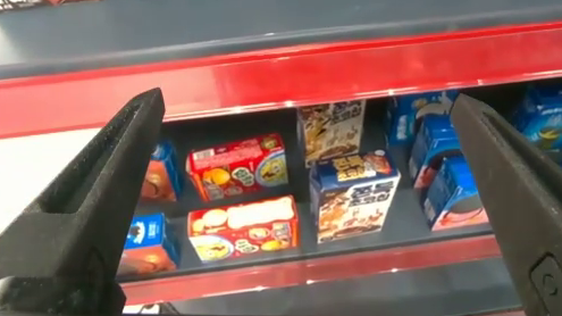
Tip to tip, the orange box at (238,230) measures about 15.4 centimetres.
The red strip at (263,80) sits 25.5 centimetres from the camera.
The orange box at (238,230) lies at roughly 52.5 centimetres from the camera.
